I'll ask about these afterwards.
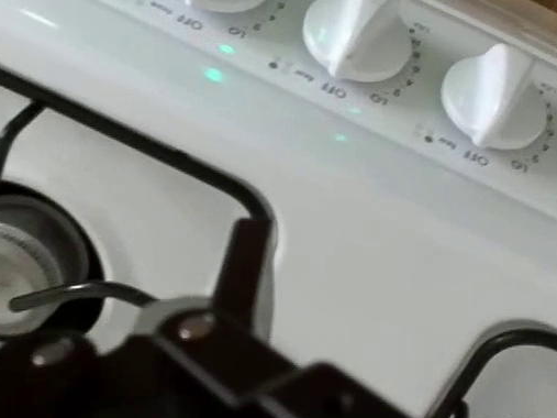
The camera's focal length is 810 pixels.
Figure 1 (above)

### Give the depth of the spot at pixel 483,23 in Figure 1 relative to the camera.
From the look of it, the spot at pixel 483,23 in Figure 1 is 43.3 cm from the camera.

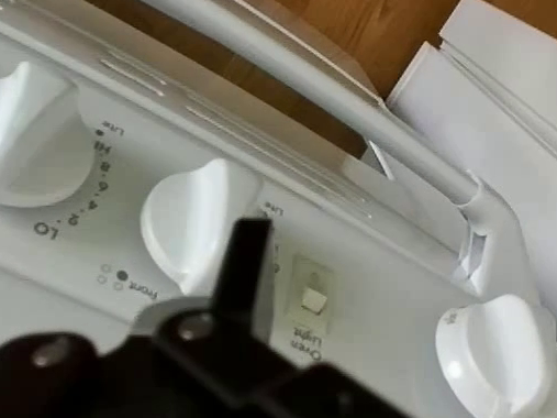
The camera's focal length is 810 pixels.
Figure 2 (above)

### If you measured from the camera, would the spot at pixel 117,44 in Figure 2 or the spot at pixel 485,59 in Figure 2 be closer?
The nearer to the camera, of the spot at pixel 117,44 in Figure 2 and the spot at pixel 485,59 in Figure 2, is the spot at pixel 117,44 in Figure 2.

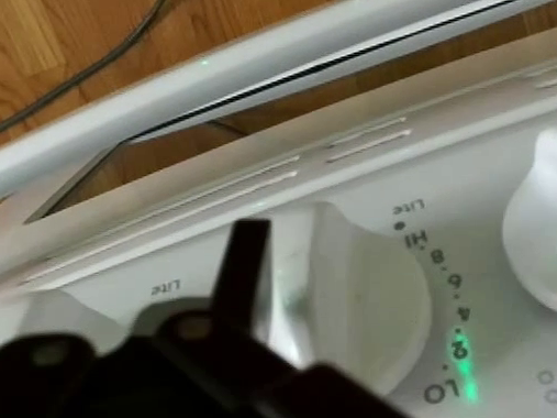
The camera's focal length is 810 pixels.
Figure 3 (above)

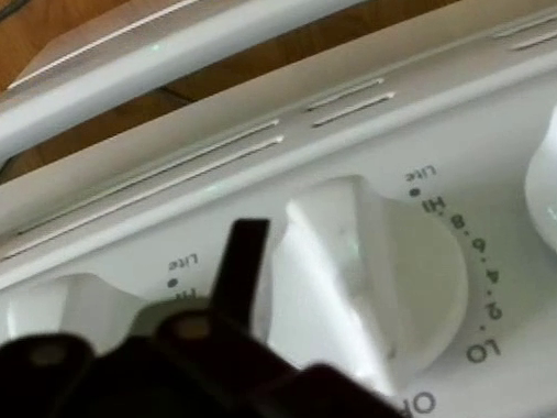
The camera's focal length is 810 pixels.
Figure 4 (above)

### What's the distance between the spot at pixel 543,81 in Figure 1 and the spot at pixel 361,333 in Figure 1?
A straight line from the spot at pixel 543,81 in Figure 1 to the spot at pixel 361,333 in Figure 1 would be 15.5 cm long.

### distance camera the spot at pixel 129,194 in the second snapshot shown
From the lens, the spot at pixel 129,194 in the second snapshot shown is about 29.6 cm away.

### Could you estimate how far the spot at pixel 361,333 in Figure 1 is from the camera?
The camera is separated from the spot at pixel 361,333 in Figure 1 by 36.3 cm.

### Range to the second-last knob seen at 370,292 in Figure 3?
The estimated depth of the second-last knob seen at 370,292 in Figure 3 from the camera is 18.1 cm.

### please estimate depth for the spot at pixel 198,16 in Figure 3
The depth of the spot at pixel 198,16 in Figure 3 is 104.4 cm.

